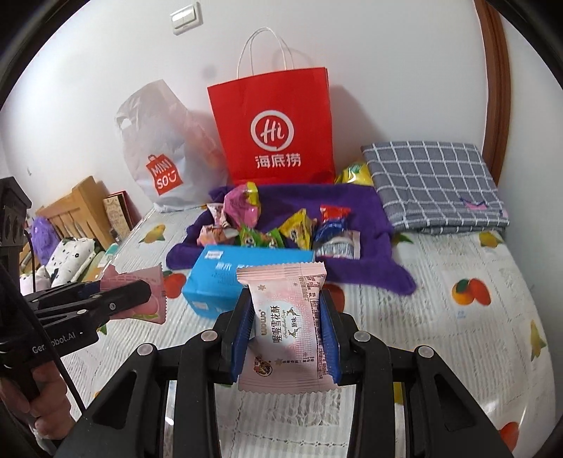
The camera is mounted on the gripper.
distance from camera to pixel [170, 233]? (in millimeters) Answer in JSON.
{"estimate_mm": 433}
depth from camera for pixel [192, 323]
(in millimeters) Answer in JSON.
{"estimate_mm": 264}
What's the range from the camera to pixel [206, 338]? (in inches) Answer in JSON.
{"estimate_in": 3.0}
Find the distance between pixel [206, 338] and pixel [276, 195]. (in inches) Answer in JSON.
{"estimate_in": 15.8}
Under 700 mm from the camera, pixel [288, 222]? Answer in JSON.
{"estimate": true}
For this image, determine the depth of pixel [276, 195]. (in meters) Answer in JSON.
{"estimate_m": 0.454}
